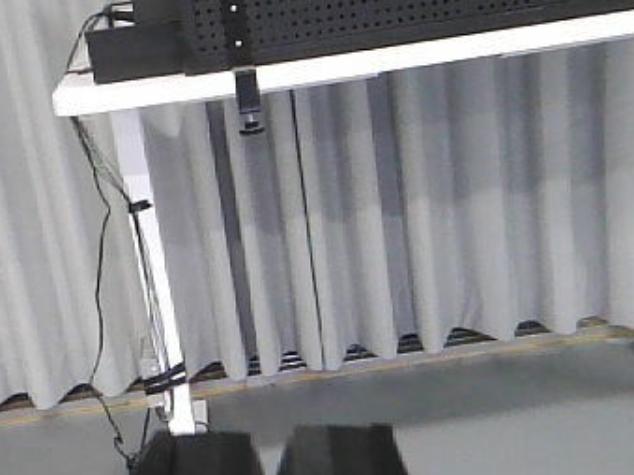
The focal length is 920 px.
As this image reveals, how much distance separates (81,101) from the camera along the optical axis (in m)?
1.22

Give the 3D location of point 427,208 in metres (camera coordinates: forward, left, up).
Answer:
(2.054, -0.242, 0.063)

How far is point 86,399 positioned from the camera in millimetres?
2151

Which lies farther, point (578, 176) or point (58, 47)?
point (578, 176)

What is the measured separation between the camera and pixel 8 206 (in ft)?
6.49

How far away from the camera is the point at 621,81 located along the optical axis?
201.4cm

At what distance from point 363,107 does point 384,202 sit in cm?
23.1

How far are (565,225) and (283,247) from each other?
63.8cm

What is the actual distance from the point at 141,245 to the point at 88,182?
50.8 centimetres

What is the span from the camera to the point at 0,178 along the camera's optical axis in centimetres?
195.3

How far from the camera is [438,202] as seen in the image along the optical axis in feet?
6.80

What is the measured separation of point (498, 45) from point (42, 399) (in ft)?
4.47

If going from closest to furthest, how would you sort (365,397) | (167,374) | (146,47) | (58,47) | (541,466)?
(146,47) < (167,374) < (541,466) < (58,47) < (365,397)

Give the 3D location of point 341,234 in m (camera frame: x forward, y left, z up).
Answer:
(2.080, -0.054, 0.005)

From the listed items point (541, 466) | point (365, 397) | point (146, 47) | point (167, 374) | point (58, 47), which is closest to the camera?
point (146, 47)

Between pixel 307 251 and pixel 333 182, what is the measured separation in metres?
0.16

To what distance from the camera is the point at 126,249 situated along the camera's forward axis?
2.06 m

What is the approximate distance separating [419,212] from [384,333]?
1.002 ft

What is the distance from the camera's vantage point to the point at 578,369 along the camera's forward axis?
208.4 cm

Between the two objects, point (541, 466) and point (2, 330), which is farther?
point (2, 330)

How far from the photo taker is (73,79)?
131.8 cm

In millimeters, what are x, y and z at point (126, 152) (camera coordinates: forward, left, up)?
(1483, 309, 137)

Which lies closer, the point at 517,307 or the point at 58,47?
the point at 58,47
